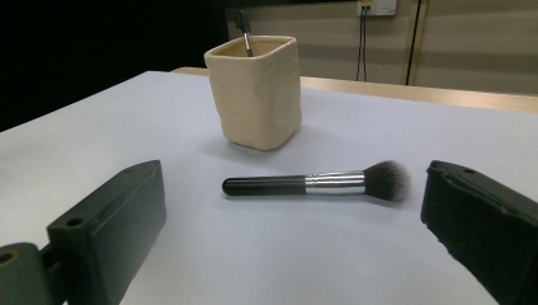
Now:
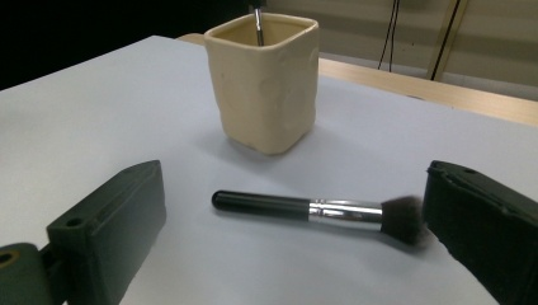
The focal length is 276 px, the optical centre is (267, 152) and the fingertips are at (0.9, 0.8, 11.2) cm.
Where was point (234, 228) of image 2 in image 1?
[243, 207]
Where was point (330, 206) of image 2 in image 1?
[322, 178]
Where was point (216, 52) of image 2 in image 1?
[216, 66]
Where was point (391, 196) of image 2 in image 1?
[371, 165]
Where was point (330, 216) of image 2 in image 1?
[323, 186]
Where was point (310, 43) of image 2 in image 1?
[291, 53]
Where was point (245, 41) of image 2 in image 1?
[239, 55]
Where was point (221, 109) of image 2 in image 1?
[221, 116]
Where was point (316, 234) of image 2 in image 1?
[313, 203]
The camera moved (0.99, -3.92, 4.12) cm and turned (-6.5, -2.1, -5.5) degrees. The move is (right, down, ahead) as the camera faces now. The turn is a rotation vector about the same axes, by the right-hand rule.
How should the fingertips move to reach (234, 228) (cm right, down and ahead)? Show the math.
In image 1: (243, 207)
Lens distortion: small
Without the rotation = (243, 207) rotated by (6.5, 2.1, 5.5) degrees = (250, 173)
Disparity in y = 173 − 228 = -55 px
Pixels from centre = 173 − 152 = 21 px
Depth = (focal length × move down − pixels from centre × move ahead) / disparity = (276 × (-3.92) − 21 × 4.12) / (-55) = (-1081.92 − 86.52) / (-55) = -1168.44 / (-55) = 21.2 cm
Right of the camera = (x − centre x) × depth / focal length = (234 − 267) × 21.2 / 276 = -2.5 cm
Down from the camera = (y − centre y) × depth / focal length = (228 − 152) × 21.2 / 276 = 5.8 cm
Offset = (right, down, depth) − fingertips = (-2.5, 5.8, 21.2) − (0.9, 0.8, 11.2) = (-3.4, 5.0, 10.0) cm
If I closed now, would that point be between the fingertips? no
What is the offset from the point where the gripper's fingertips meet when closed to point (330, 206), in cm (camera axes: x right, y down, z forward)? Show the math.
In image 1: (322, 178)
Lens distortion: small
Without the rotation = (322, 178) rotated by (6.5, 2.1, 5.5) degrees = (331, 152)
Disparity in y = 152 − 206 = -54 px
Pixels from centre = 152 − 152 = 0 px
Depth = (focal length × move down − pixels from centre × move ahead) / disparity = (276 × (-3.92) − 0 × 4.12) / (-54) = (-1081.92 − 0) / (-54) = -1081.92 / (-54) = 20.0 cm
Right of the camera = (x − centre x) × depth / focal length = (330 − 267) × 20.0 / 276 = 4.6 cm
Down from the camera = (y − centre y) × depth / focal length = (206 − 152) × 20.0 / 276 = 3.9 cm
Offset = (right, down, depth) − fingertips = (4.6, 3.9, 20.0) − (0.9, 0.8, 11.2) = (3.7, 3.1, 8.8) cm
If I closed now, would that point be between the fingertips? no
